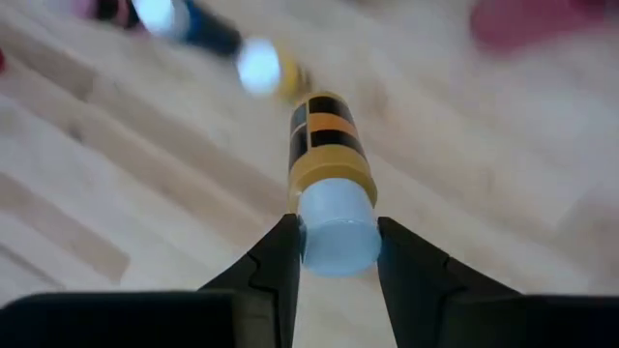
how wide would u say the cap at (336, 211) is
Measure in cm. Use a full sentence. A gripper closing on the cap at (336, 211) needs an opening of about 2.2 centimeters.
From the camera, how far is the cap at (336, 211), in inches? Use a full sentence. The cap at (336, 211) appears at a camera distance of 3.8 inches.
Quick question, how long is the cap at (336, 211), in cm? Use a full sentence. Lengthwise, the cap at (336, 211) comes in at around 3.2 centimeters.
